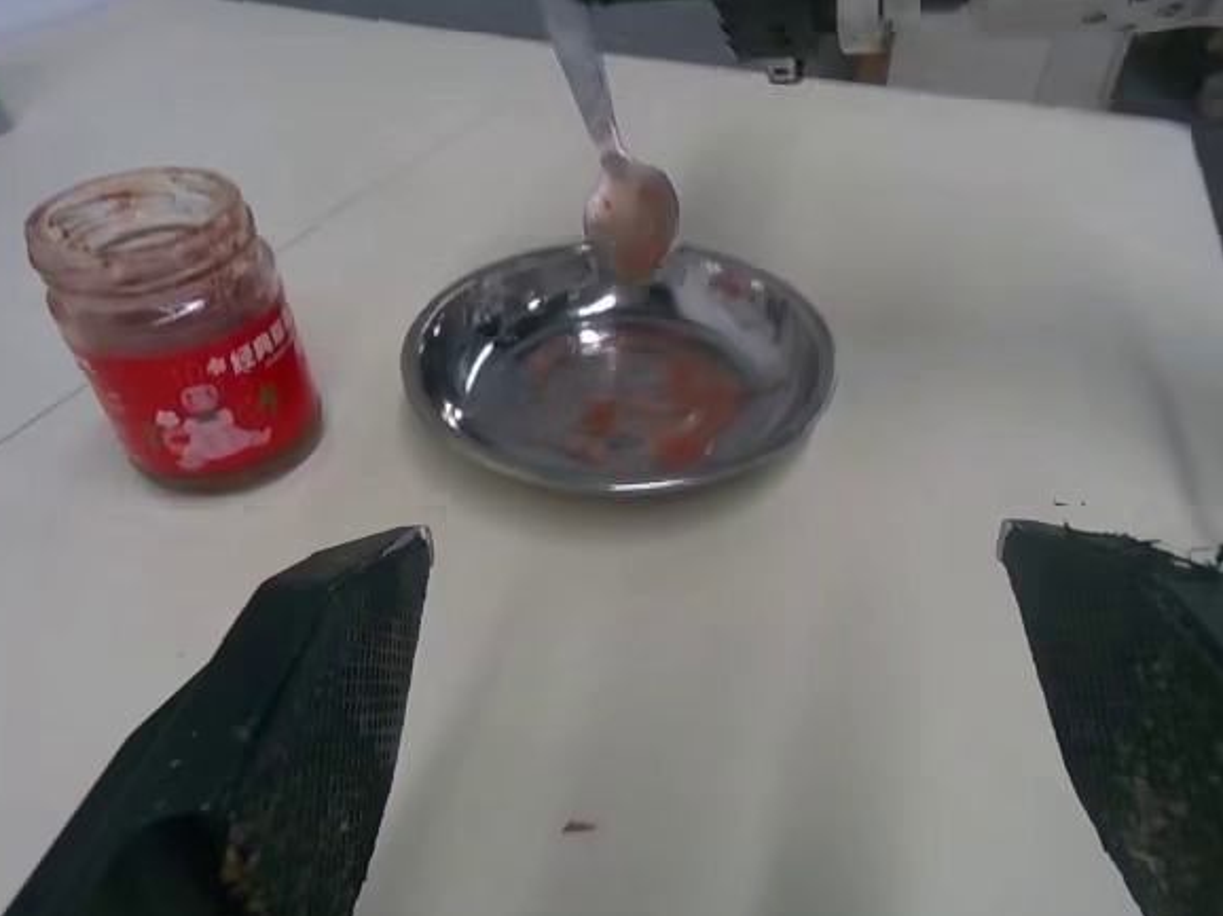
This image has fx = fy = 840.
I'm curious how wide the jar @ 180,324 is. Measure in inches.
My estimate is 2.3 in.
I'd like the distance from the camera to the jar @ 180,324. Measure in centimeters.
It's about 22.2 cm away.
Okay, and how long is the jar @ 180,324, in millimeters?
92 mm.
